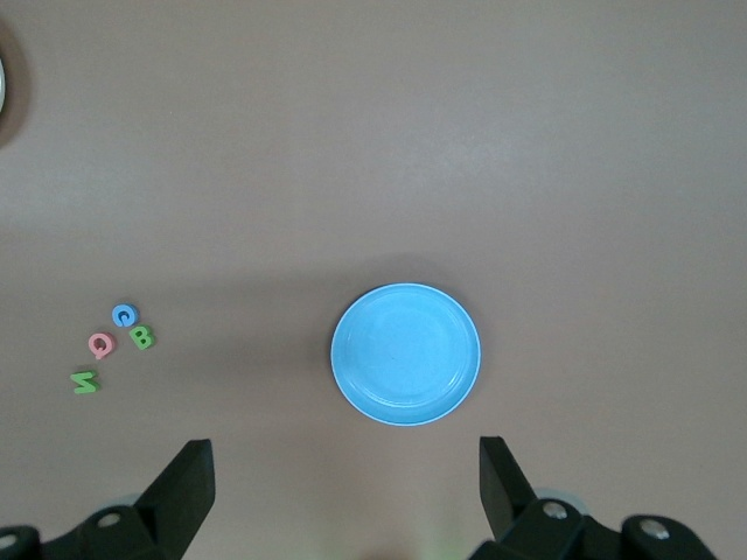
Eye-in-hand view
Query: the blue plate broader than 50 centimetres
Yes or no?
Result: No.
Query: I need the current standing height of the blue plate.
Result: 1.8 centimetres.
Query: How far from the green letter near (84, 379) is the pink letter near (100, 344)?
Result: 5.6 centimetres.
